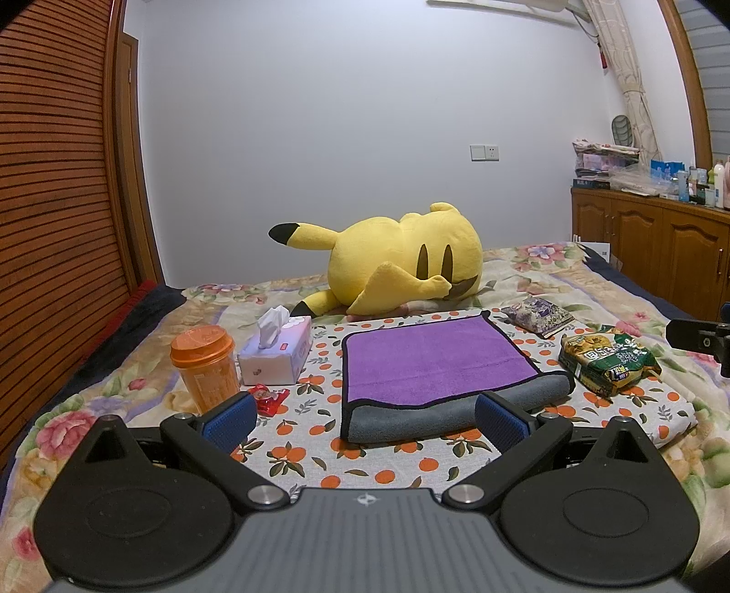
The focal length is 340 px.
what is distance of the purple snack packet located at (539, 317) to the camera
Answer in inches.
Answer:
23 inches
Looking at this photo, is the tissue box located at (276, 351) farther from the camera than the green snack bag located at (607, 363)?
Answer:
yes
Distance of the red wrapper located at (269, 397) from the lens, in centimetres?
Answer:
46 centimetres
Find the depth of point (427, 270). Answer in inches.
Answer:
31 inches
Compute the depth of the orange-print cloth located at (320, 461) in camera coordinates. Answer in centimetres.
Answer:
36 centimetres
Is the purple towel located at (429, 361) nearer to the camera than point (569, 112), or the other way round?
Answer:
the purple towel located at (429, 361)
